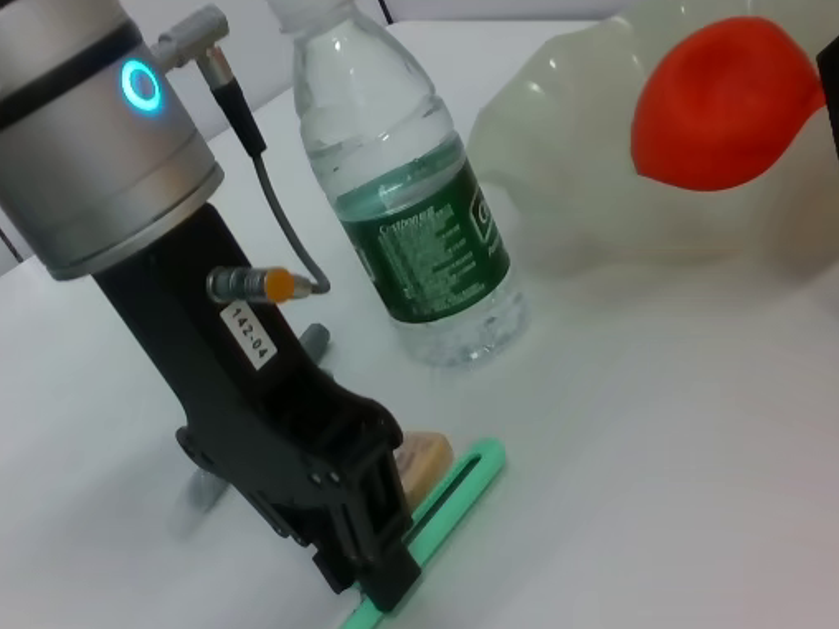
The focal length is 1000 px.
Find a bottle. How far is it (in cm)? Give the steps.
Position in the image: (383, 146)
Opposite edges: (326, 191), (453, 128)
Apparent size = sqrt((453 - 326)**2 + (191 - 128)**2) = 142 px
True size ~ 5.7 cm
Depth = focal length * true size / apparent size = 1000 * 5.7 / 142 = 40.1 cm
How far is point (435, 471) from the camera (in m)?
0.379
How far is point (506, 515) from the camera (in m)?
0.354
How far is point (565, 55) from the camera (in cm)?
52.7
